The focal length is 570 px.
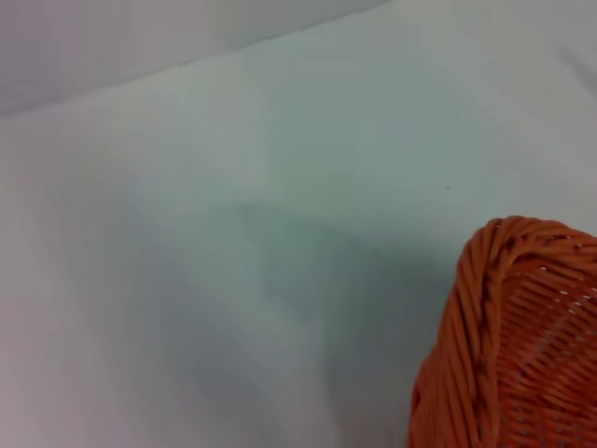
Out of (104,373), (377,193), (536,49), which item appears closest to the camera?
(104,373)

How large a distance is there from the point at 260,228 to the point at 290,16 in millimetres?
159

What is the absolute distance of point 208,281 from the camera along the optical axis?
11.59 inches

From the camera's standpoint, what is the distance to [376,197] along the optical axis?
344 millimetres

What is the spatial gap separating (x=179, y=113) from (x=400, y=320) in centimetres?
17.9

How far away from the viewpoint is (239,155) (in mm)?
340

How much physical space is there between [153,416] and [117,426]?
16 mm

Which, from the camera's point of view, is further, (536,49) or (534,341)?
(536,49)

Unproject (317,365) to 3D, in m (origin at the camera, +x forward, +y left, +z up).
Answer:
(0.284, -0.013, -0.069)

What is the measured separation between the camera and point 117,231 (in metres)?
0.298

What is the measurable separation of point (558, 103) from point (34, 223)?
36.3cm

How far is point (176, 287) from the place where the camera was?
289mm

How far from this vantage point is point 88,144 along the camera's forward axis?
0.322 m

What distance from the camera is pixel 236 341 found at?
0.924 feet

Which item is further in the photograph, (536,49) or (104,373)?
(536,49)

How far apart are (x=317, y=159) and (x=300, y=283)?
0.086 meters

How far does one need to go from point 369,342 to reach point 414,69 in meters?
0.212

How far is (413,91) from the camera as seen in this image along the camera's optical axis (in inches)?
15.65

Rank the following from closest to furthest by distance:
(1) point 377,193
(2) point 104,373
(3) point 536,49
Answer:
(2) point 104,373
(1) point 377,193
(3) point 536,49

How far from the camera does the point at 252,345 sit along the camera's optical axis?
282 millimetres

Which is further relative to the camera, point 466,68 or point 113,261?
point 466,68

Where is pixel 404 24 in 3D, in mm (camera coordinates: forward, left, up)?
(431, -84, 152)

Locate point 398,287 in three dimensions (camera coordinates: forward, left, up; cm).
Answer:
(31.6, -5.9, -3.4)
